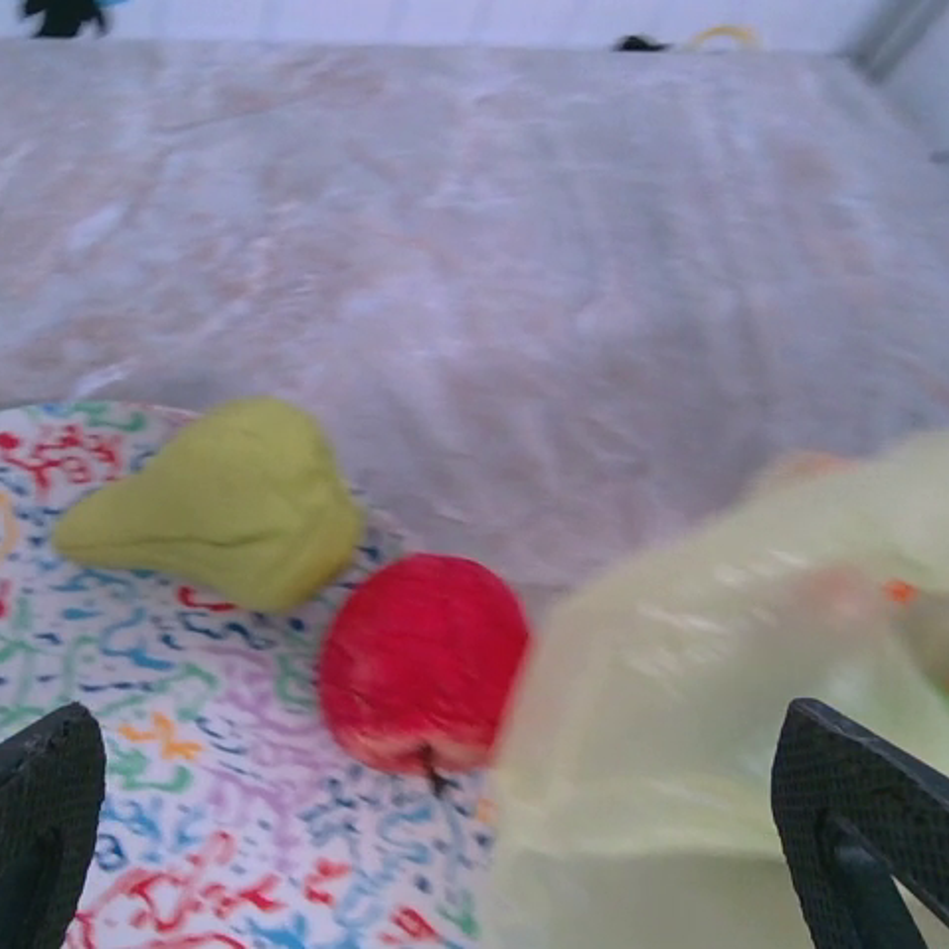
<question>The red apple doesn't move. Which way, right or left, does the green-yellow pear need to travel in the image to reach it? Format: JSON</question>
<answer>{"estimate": "right"}</answer>
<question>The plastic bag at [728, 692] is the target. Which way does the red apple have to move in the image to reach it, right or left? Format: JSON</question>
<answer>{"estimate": "right"}</answer>
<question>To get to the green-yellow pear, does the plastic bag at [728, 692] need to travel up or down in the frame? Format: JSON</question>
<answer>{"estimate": "up"}</answer>
